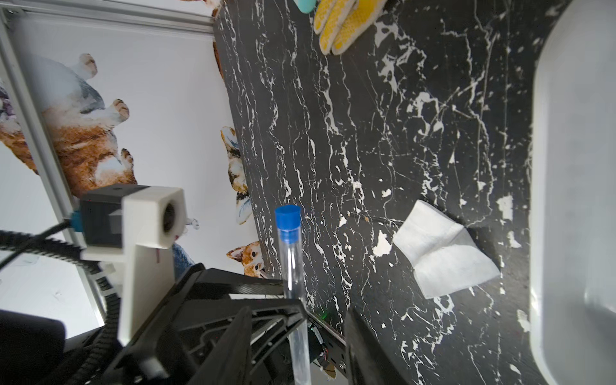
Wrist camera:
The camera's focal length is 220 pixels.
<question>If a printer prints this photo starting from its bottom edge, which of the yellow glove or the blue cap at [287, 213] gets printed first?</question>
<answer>the blue cap</answer>
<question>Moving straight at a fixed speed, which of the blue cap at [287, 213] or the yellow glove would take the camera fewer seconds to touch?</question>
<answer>the blue cap</answer>
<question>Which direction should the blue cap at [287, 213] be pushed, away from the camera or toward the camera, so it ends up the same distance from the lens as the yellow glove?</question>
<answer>away from the camera</answer>
